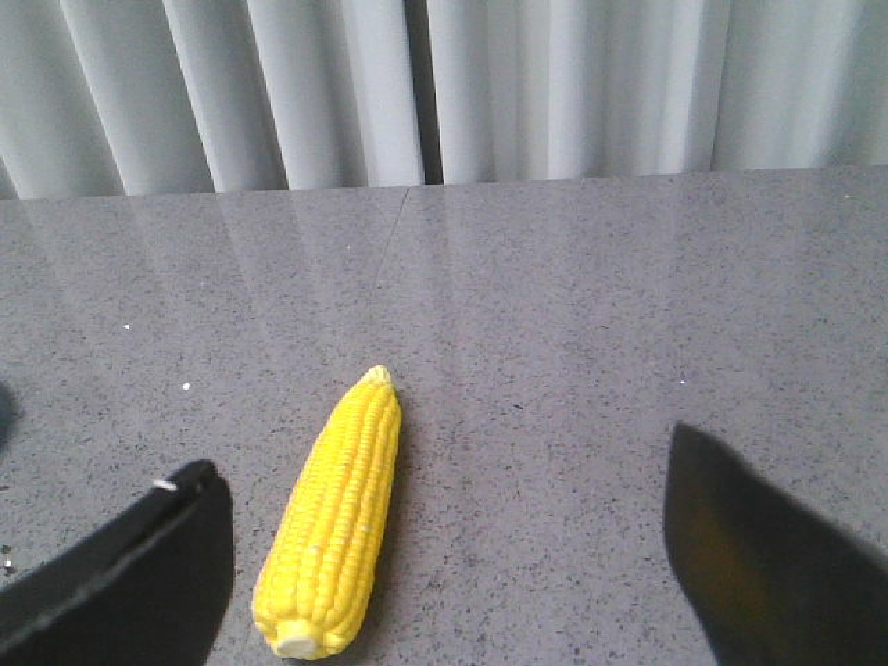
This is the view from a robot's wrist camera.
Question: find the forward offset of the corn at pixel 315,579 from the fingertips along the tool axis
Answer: 5.2 in

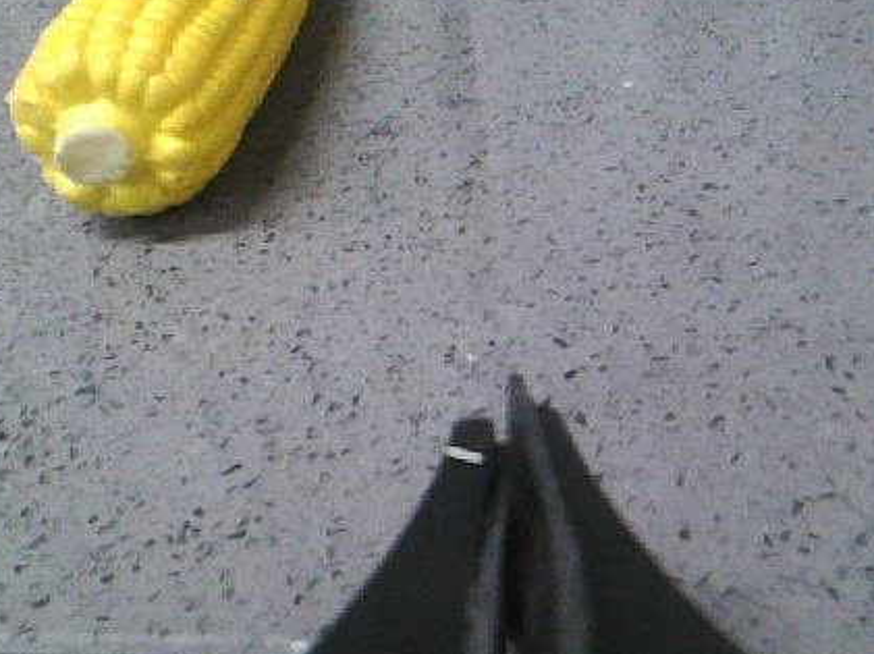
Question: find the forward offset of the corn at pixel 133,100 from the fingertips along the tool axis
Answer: 4.3 in

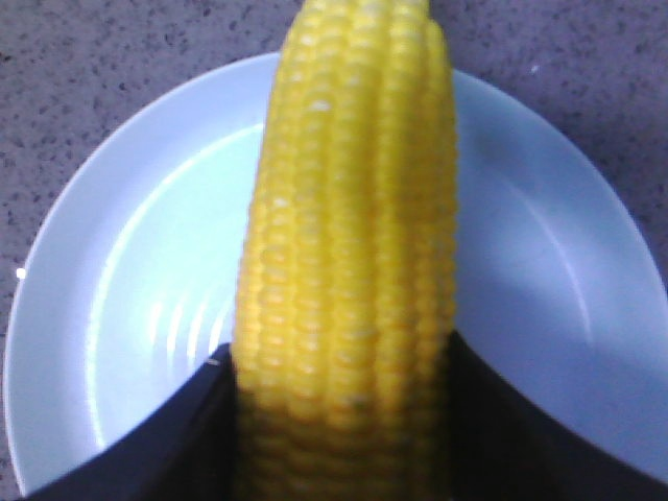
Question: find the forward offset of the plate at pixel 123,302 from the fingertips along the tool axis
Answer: 1.9 in

